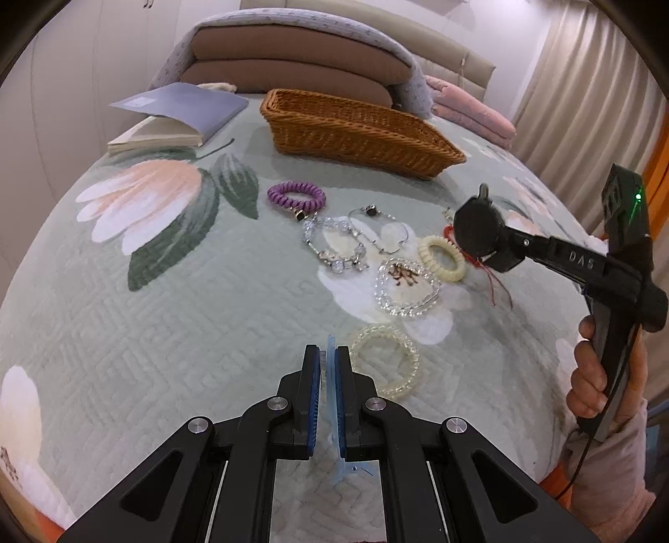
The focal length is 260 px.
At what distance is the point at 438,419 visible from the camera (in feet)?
0.459

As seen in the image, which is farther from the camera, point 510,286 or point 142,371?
point 510,286

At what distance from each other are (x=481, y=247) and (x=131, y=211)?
0.306 m

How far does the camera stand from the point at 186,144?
0.280 m

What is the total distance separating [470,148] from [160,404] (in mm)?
999

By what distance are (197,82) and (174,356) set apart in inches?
28.50

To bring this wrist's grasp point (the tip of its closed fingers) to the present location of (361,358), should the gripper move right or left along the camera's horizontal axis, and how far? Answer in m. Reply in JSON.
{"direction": "right", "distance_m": 0.020}

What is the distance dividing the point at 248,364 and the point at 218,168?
0.226 metres

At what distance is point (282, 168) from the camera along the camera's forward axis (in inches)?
10.85

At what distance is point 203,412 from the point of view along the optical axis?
11.4 cm

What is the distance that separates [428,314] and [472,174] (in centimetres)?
45.5

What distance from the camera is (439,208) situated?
0.305 m

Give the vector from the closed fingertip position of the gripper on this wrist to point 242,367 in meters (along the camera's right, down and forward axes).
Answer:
(-0.049, 0.011, 0.005)

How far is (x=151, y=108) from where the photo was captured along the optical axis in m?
0.239

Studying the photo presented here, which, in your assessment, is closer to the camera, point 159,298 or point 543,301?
point 159,298

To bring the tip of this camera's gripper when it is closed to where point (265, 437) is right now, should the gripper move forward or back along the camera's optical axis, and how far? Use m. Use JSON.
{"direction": "back", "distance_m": 0.069}

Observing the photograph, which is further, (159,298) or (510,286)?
(510,286)

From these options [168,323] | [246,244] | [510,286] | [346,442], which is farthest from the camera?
[510,286]

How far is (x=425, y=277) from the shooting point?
216mm

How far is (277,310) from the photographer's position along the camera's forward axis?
16.4 centimetres

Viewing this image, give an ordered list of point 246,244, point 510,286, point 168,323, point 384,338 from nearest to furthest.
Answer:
1. point 168,323
2. point 384,338
3. point 246,244
4. point 510,286

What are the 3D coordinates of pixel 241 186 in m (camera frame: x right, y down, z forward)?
(-0.089, -0.101, 0.238)

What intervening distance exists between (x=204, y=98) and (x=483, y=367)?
570mm

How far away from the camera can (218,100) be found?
0.365 metres

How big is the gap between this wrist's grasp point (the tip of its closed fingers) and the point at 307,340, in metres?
0.028

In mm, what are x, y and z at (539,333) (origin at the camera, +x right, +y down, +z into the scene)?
(235, 53, 214)

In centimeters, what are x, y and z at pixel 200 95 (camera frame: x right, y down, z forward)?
(-24.3, -35.8, 34.2)
